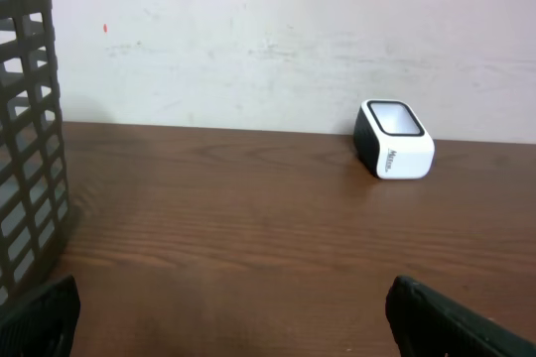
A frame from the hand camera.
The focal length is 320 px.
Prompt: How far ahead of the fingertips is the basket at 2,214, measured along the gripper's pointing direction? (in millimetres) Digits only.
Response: 107

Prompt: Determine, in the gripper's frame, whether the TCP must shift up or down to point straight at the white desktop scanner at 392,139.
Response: down

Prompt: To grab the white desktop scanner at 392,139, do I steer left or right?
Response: right

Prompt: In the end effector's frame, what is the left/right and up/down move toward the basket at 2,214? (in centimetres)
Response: 15 to the left, 4 down

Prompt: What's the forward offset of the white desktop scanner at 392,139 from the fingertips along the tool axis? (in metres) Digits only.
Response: 0.37

